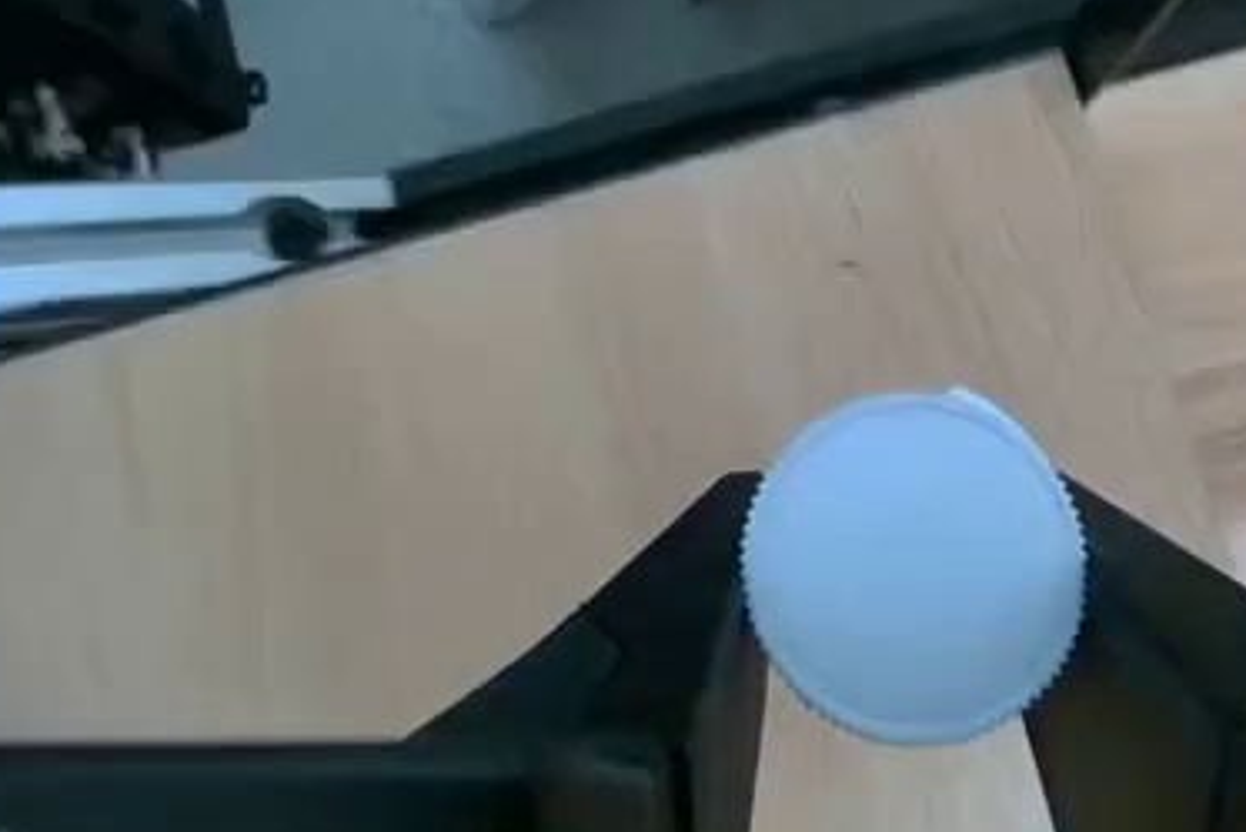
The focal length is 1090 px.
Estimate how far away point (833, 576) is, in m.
0.080
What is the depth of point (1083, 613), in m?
0.082
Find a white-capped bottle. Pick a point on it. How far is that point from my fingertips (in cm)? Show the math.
Where the fingertips would meet: pixel (873, 522), depth ≈ 10.9 cm
White-capped bottle: pixel (913, 559), depth ≈ 8.0 cm
Ahead = object depth − fingertip depth = 8.0 − 10.9 = -2.9 cm
Right of the fingertips ≈ 0.0 cm
Down from the fingertips ≈ -0.2 cm
Total distance = √(ahead² + right² + down²) = √((-2.9)² + 0.0² + (-0.2)²) = 2.9 cm
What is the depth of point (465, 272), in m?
0.151
